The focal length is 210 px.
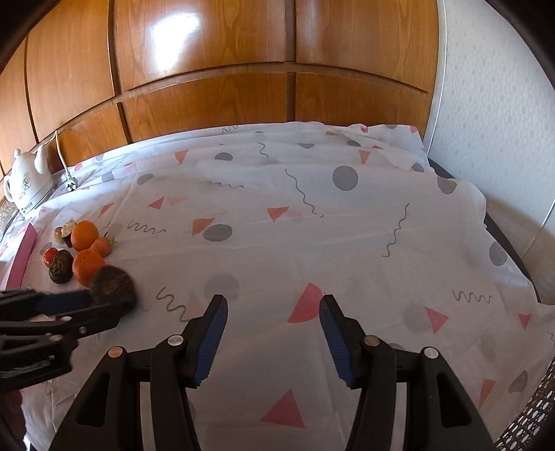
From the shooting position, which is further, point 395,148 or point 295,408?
point 395,148

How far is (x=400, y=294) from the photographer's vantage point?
15.3 cm

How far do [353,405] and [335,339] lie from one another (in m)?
0.06

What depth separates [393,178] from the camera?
0.693 ft

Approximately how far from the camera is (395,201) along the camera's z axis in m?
0.21

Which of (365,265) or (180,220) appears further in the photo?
(180,220)

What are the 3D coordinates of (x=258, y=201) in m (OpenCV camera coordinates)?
(-0.016, -0.047, 0.246)

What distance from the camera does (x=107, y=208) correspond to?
25.3 centimetres

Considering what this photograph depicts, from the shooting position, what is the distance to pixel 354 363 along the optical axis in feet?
0.22

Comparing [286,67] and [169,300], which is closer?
[169,300]

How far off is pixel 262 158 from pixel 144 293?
247 millimetres

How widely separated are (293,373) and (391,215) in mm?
194

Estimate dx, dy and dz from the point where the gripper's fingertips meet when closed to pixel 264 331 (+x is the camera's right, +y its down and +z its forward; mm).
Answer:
(-7, 25, 9)

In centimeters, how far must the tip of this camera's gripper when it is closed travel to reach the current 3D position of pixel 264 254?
6.4

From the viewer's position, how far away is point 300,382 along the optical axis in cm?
11.1

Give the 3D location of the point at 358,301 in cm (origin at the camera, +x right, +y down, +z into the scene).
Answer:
(6.7, 4.6, 15.2)

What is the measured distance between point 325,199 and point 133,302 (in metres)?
0.22

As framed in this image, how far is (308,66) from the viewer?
0.32m

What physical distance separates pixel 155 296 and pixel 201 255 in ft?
0.19

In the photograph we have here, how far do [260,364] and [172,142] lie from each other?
0.43 m

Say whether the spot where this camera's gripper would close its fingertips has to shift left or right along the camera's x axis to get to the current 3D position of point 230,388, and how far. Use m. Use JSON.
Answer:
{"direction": "left", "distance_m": 0.027}

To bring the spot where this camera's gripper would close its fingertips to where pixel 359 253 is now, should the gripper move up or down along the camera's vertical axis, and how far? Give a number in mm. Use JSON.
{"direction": "up", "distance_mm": 26}

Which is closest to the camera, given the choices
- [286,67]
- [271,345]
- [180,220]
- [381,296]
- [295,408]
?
[295,408]

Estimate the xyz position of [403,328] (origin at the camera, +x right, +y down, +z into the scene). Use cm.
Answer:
(10.1, 6.7, 13.2)

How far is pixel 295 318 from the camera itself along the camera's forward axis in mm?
144

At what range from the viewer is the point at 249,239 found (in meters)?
0.20

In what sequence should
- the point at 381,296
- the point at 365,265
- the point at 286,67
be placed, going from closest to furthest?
the point at 381,296 < the point at 365,265 < the point at 286,67
